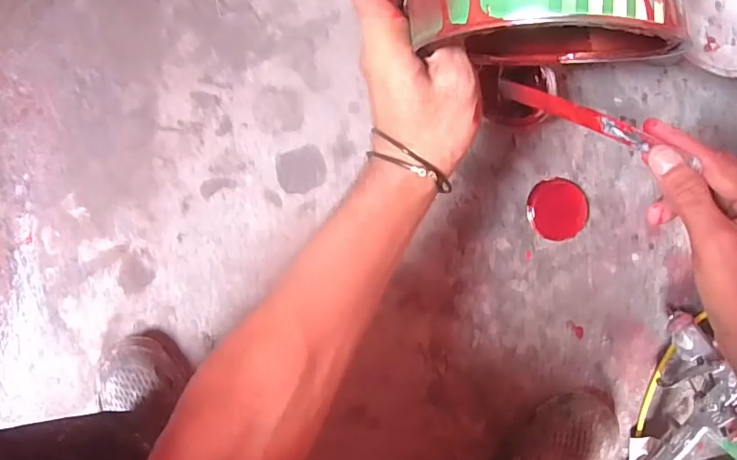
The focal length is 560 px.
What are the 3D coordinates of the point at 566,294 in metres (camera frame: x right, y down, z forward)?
(0.192, 0.057, 0.522)

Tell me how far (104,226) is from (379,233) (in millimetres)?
337

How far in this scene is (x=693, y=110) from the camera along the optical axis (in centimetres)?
51.0

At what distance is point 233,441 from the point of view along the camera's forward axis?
0.924ft

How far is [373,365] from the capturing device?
1.761ft

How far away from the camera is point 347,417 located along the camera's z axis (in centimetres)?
54.2

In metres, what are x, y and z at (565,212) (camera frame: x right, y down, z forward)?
(0.184, -0.022, 0.511)

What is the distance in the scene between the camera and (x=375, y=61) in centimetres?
33.1

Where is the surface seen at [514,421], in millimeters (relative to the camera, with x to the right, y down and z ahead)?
(149, 190, 532)

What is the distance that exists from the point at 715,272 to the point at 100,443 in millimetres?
453

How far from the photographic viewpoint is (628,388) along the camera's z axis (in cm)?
52.9

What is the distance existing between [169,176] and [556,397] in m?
0.443

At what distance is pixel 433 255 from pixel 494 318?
86 mm

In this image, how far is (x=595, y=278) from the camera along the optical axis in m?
0.520

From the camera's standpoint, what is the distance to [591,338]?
0.524 m

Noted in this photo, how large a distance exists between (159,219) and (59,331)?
174mm

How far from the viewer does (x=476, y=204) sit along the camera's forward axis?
523 mm
